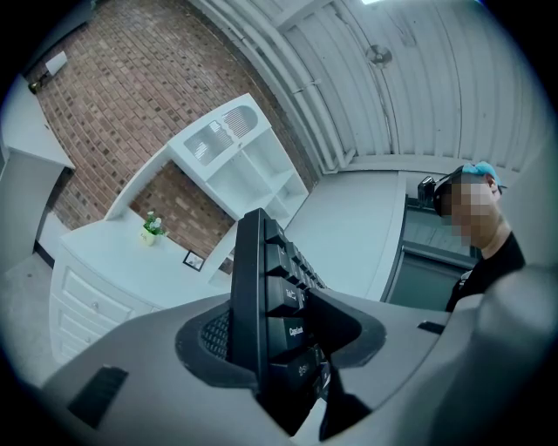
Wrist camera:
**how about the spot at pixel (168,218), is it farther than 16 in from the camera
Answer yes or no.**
yes

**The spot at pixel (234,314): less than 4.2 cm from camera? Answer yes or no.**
no

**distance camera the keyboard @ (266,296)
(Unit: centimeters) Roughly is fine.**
approx. 8 cm

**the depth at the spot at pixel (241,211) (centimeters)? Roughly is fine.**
approx. 114 cm

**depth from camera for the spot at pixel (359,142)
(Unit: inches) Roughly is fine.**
approx. 56 in

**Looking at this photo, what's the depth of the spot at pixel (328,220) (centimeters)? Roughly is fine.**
approx. 141 cm

